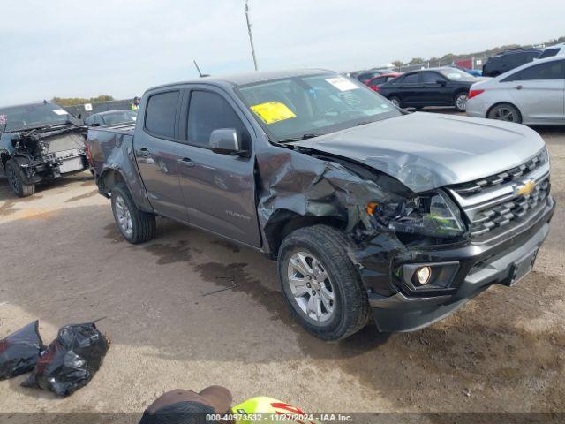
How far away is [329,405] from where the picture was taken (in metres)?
2.67

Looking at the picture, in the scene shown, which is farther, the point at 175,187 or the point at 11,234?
the point at 11,234

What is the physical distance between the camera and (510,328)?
315 centimetres

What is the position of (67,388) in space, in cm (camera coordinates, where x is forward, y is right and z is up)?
(303, -145, -119)

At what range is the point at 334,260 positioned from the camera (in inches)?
112

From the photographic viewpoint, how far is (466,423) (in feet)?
7.91

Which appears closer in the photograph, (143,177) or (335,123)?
(335,123)

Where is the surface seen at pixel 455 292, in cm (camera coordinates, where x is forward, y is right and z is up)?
(261, 100, -47)

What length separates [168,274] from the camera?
15.8ft

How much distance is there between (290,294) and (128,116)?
11.3m

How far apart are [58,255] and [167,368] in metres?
3.39

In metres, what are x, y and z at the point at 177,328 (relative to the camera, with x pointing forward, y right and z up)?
(3.70, -0.87, -0.95)

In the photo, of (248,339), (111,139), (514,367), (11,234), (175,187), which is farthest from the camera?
(11,234)

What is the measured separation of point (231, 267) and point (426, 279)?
101 inches

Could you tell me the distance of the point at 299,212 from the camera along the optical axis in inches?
121

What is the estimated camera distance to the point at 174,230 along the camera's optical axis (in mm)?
6223

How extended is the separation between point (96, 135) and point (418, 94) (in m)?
10.5

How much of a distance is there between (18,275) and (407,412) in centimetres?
472

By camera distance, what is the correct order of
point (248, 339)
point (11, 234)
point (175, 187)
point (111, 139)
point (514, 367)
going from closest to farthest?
point (514, 367) < point (248, 339) < point (175, 187) < point (111, 139) < point (11, 234)

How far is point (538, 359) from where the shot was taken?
2.82 metres

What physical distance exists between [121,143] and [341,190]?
3.50 metres

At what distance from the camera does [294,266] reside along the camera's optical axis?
3.27m

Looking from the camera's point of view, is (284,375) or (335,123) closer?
(284,375)
